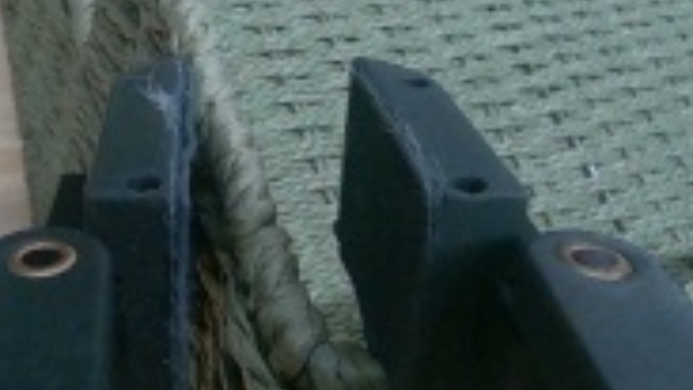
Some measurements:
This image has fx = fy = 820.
1. When you look at this picture and think about how far things are from the camera, which would you say is nearer, the surface at 653,126 or the surface at 240,244?
[a] the surface at 653,126
[b] the surface at 240,244
b
2. Depth of the surface at 20,39 from the viewer?
[a] 8.3 in
[b] 5.7 in
a
3. How far does the surface at 24,195 lie from the point of view of this shot?
[a] 8.3 in
[b] 5.7 in
a
